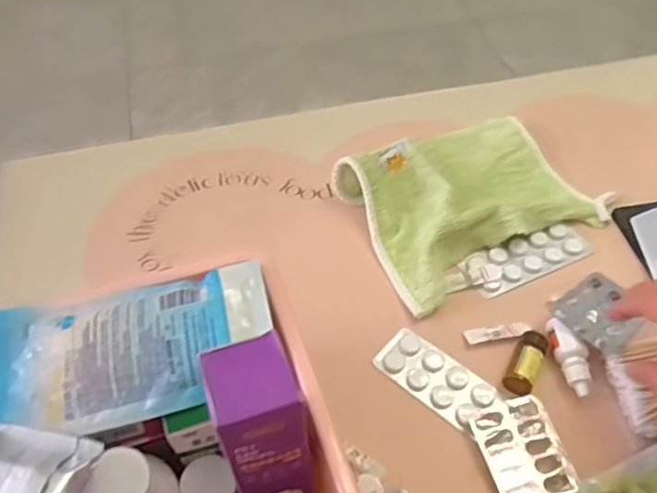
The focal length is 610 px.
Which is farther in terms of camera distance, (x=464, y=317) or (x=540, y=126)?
(x=540, y=126)

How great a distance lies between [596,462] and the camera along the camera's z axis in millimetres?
450

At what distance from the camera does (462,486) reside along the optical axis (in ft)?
1.395

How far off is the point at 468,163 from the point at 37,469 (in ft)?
1.549

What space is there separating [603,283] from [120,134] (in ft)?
3.225

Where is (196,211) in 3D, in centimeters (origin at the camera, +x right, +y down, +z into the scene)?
(-12.8, -3.4, 59.0)

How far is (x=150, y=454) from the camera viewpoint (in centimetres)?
36.8

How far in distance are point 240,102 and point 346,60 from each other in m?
0.316

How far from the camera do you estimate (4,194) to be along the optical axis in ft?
1.959

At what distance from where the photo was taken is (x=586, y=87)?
28.98 inches

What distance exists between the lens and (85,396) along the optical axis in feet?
1.159

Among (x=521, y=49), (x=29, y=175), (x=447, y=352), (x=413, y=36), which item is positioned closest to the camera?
(x=447, y=352)

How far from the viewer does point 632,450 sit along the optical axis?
44.1 cm

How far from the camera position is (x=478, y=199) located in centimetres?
60.7

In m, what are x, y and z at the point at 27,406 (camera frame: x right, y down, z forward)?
(-0.175, 0.093, 0.352)

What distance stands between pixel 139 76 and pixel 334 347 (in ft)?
3.383

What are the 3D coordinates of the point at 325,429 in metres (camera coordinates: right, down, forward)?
(-0.002, 0.103, 0.345)

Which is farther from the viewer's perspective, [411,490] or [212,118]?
[212,118]

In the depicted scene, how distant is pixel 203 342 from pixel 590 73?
2.010 feet

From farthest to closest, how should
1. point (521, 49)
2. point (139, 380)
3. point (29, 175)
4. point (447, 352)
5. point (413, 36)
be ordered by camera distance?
point (413, 36), point (521, 49), point (29, 175), point (447, 352), point (139, 380)

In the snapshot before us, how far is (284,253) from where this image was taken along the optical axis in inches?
21.96

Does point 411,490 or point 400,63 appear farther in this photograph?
point 400,63

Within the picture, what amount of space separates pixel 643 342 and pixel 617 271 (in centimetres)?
9.2
